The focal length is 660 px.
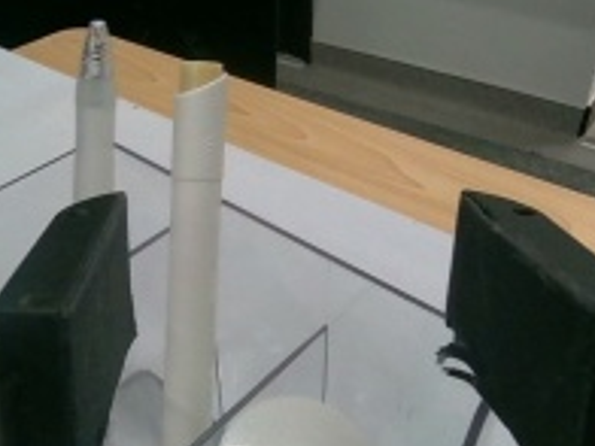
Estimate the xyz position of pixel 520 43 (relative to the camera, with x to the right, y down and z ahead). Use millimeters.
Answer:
(510, -415, 1566)

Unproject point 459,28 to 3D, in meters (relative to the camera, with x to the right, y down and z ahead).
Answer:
(0.389, -0.472, 1.630)

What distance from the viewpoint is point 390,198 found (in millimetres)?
369

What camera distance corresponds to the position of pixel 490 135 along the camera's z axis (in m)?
1.639

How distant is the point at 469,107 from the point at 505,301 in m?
1.706

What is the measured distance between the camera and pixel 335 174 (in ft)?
1.275

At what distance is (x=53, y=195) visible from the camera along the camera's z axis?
177 millimetres

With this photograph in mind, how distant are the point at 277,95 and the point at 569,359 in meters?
0.405

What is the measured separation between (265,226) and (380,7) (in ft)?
5.481

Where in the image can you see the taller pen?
(195, 265)

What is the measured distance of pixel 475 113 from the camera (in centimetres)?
170.4

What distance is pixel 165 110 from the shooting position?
452mm

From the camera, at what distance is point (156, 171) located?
0.575ft

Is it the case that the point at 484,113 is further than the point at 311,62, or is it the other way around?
the point at 311,62

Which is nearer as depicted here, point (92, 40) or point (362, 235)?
point (92, 40)

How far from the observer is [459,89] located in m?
1.706

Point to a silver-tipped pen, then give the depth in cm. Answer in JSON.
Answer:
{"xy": [92, 128], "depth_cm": 17.9}

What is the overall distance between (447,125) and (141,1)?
827 mm

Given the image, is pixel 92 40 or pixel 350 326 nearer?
pixel 350 326
